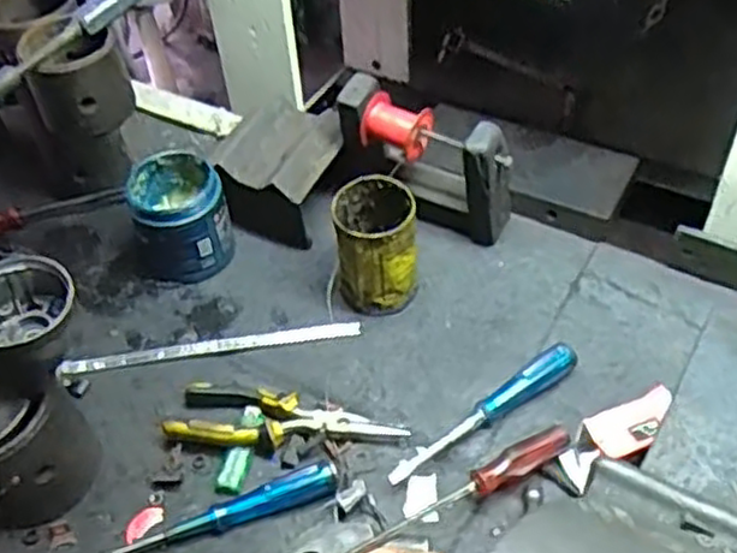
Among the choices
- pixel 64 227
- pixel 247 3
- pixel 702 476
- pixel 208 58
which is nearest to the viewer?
pixel 702 476

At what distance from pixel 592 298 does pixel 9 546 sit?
1.859 ft

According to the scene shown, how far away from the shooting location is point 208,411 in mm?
753

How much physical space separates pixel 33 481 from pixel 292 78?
64.8cm

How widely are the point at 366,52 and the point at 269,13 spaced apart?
0.374 metres

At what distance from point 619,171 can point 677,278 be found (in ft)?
1.220

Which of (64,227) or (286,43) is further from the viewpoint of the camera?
(286,43)

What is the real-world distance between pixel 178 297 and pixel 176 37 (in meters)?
1.841

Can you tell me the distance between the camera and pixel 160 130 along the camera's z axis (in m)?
0.991

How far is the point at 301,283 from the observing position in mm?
845

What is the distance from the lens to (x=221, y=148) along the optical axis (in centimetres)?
86.6

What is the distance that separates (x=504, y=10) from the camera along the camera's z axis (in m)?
1.500

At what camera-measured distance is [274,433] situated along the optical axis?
28.10 inches

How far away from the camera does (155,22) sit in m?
2.285

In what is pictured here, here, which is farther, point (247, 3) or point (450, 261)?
point (247, 3)

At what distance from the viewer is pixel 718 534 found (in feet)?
1.505

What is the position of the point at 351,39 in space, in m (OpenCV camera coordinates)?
(-0.028, -0.390, 1.381)

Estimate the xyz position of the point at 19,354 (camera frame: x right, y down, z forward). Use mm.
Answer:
(-241, 54, 572)

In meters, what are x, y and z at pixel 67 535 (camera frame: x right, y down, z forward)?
(-0.249, 0.215, 0.687)

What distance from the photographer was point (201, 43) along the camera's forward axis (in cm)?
247.4

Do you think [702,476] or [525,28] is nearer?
[702,476]

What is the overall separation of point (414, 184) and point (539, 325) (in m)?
0.186

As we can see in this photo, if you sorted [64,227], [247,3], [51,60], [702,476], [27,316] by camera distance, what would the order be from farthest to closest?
1. [247,3]
2. [64,227]
3. [51,60]
4. [27,316]
5. [702,476]
